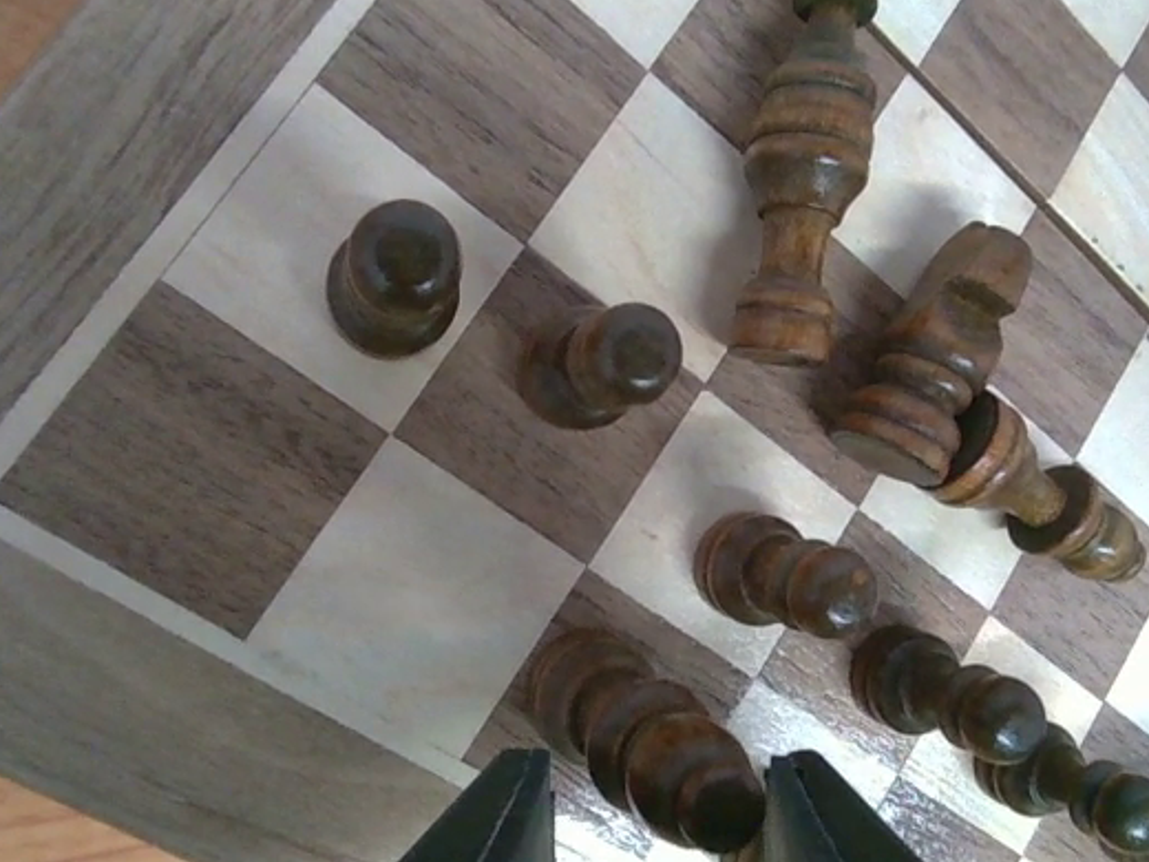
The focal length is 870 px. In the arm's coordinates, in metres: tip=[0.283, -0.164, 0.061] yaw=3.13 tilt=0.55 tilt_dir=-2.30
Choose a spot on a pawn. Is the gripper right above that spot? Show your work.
Pawn: at (608, 363)
Spot straight below the gripper: (661, 805)
Gap right in the image ~ -0.007 m
Gap up in the image ~ 0.048 m
Image right, in the arm's axes = (cos(yaw), sin(yaw)) = (cos(3.13), sin(3.13)) = (-1.000, 0.012)
Image up, in the arm's axes = (-sin(yaw), cos(yaw)) = (-0.012, -1.000)
Move = gap right * image right + gap up * image up = -0.007 * (-1.000, 0.012) + 0.048 * (-0.012, -1.000) = (0.006, -0.048) m
Goal = tip + move = (0.283, -0.164) + (0.006, -0.048) = (0.289, -0.212) m
Length of the move = sqrt(0.006**2 + (-0.048)**2) = 0.048 m
Lined up (within 0.02 m)? 0.048 >= 0.02, so no
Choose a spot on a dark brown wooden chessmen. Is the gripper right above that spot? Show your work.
Dark brown wooden chessmen: at (812, 142)
Spot straight below the gripper: (661, 805)
Gap right in the image ~ 0.023 m
Gap up in the image ~ 0.077 m
Image right, in the arm's axes = (cos(yaw), sin(yaw)) = (cos(3.13), sin(3.13)) = (-1.000, 0.012)
Image up, in the arm's axes = (-sin(yaw), cos(yaw)) = (-0.012, -1.000)
Move = gap right * image right + gap up * image up = 0.023 * (-1.000, 0.012) + 0.077 * (-0.012, -1.000) = (-0.024, -0.077) m
Goal = tip + move = (0.283, -0.164) + (-0.024, -0.077) = (0.259, -0.241) m
Length of the move = sqrt((-0.024)**2 + (-0.077)**2) = 0.081 m
Lined up (within 0.02 m)? 0.081 >= 0.02, so no
